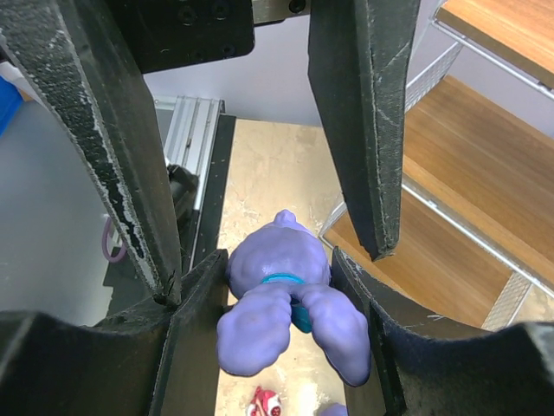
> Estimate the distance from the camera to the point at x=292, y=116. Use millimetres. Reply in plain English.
The distance from the camera to the point at x=292, y=116 comes out to 747 millimetres.
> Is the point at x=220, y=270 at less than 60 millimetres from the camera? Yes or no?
No
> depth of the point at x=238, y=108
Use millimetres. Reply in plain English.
From where the picture was taken, the point at x=238, y=108 is about 747 millimetres away.
